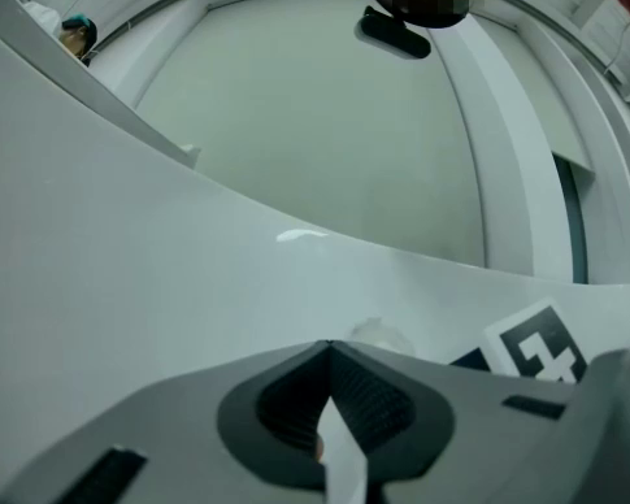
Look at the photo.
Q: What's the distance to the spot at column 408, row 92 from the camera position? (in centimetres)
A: 54.4 centimetres.
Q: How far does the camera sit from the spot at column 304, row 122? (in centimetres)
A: 54.5 centimetres.
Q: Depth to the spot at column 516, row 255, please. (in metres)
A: 0.389 metres.
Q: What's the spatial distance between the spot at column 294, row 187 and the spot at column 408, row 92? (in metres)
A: 0.564 metres.
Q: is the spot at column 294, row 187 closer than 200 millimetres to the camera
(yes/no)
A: No.
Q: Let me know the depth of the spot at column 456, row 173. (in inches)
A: 20.1 inches.
